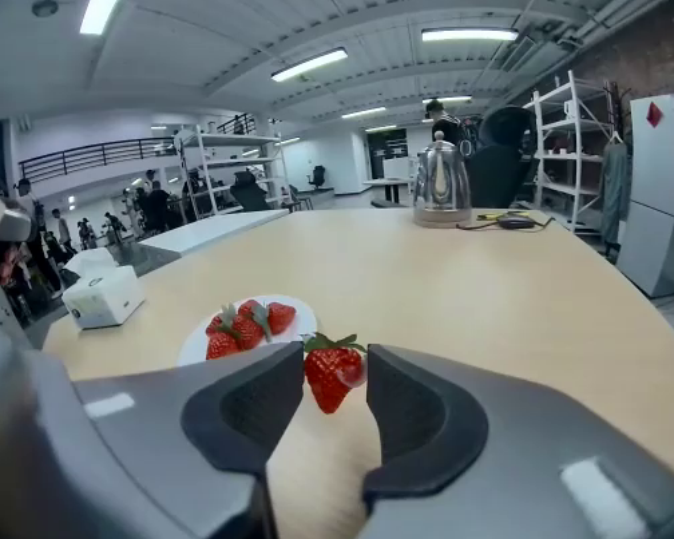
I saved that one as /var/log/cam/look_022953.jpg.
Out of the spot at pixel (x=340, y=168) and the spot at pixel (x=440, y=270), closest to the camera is the spot at pixel (x=440, y=270).
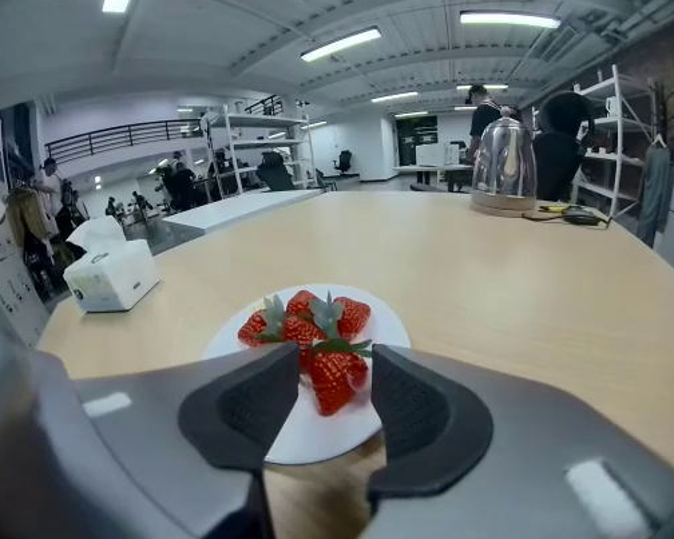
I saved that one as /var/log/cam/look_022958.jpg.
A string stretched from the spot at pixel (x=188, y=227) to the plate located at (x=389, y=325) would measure 0.81 meters.
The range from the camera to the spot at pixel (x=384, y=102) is 4.25 meters.
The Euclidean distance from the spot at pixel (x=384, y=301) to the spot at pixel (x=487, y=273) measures 0.13 meters.
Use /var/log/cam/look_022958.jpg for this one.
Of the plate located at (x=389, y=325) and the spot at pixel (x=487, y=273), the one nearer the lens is the plate located at (x=389, y=325).
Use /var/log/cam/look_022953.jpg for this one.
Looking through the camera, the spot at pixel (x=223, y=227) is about 0.85 meters away.
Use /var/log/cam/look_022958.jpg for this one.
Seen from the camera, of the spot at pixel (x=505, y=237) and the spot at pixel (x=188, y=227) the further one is the spot at pixel (x=188, y=227).
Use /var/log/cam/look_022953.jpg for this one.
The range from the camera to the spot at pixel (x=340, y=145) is 4.59 meters.
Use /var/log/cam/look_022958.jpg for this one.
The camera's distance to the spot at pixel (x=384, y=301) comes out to 0.20 meters.
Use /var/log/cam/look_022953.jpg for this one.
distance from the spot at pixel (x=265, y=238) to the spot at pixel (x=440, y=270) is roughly 0.50 meters
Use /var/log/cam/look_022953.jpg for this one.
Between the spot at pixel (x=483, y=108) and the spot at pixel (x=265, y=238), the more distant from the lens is the spot at pixel (x=483, y=108).
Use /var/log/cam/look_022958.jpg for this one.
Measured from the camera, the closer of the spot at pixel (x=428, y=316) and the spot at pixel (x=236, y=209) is the spot at pixel (x=428, y=316).
